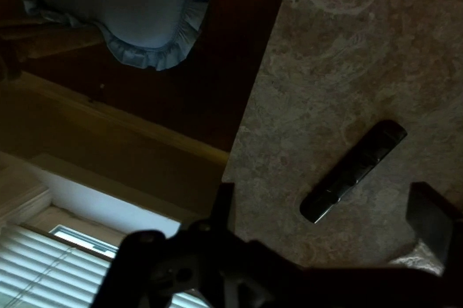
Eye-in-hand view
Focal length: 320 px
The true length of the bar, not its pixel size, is 22.4 centimetres.
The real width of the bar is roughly 4.6 centimetres.
